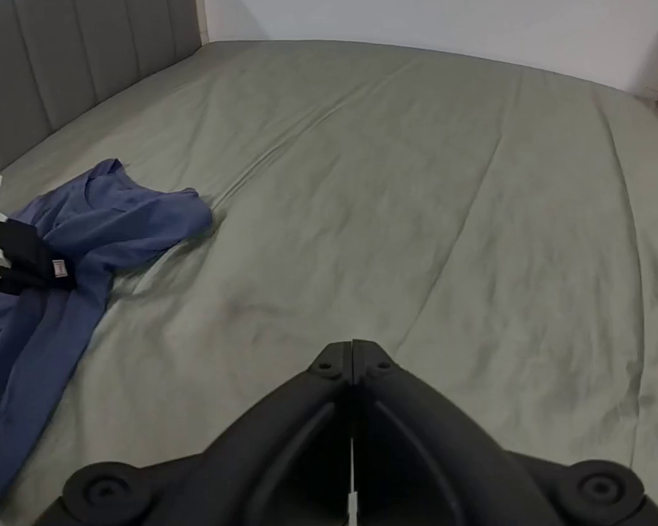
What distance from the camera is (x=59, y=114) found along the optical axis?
1.976 ft

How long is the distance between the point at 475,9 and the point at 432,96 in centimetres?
42.3

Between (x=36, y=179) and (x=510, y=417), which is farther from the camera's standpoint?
(x=36, y=179)

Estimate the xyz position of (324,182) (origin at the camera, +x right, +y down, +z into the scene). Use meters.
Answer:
(-0.006, -0.099, 0.431)

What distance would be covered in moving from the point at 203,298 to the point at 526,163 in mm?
456

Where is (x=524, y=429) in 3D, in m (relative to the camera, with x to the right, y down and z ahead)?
(0.142, 0.132, 0.227)

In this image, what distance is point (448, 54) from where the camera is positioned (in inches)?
31.79

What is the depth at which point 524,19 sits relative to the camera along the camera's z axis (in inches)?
27.54

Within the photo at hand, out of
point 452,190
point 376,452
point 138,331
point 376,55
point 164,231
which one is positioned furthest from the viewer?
point 376,55

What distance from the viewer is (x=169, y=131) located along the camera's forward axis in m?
0.541

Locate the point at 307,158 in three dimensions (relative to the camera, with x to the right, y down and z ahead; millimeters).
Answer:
(-31, -139, 465)

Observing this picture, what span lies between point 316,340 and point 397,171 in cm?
25.5

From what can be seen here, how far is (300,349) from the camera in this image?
0.287m

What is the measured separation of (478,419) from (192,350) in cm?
23.3

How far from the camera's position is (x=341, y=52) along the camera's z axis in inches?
32.32

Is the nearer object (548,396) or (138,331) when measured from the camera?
(548,396)

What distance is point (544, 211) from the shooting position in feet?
1.245

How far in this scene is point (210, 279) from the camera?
33.6cm

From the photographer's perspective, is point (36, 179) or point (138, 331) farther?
point (36, 179)

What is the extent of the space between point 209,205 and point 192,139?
0.184m

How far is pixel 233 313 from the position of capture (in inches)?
12.24

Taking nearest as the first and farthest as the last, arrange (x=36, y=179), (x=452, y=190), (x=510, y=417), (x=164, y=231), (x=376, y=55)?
(x=510, y=417)
(x=164, y=231)
(x=452, y=190)
(x=36, y=179)
(x=376, y=55)

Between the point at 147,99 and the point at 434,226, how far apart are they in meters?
0.673
